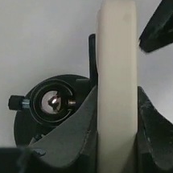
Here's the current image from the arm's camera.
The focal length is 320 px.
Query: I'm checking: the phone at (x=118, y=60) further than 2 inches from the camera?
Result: Yes.
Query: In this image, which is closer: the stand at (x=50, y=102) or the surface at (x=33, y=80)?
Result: stand at (x=50, y=102)
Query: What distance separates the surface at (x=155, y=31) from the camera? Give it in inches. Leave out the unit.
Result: 6.6
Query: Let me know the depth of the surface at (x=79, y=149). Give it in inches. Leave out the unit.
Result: 3.2
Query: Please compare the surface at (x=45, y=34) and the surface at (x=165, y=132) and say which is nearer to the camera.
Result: surface at (x=165, y=132)
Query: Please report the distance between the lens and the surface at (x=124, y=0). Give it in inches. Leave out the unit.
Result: 4.3
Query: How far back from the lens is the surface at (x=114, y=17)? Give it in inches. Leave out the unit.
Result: 4.2
